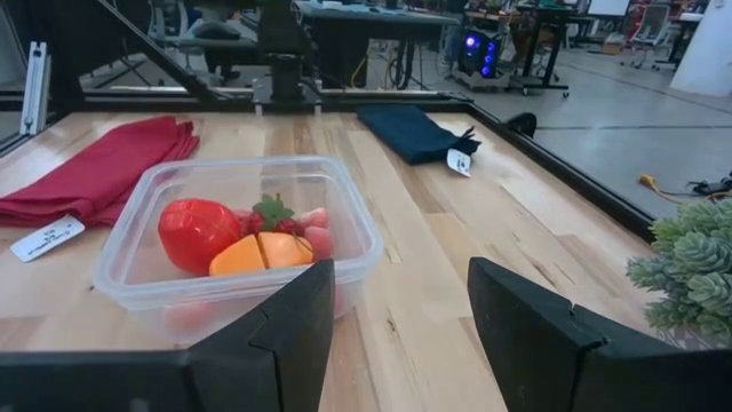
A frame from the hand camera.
Q1. position of the produce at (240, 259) wrt camera, x right, y down, z forward, units inches?
A1. (-3.7, 1.5, 10.8)

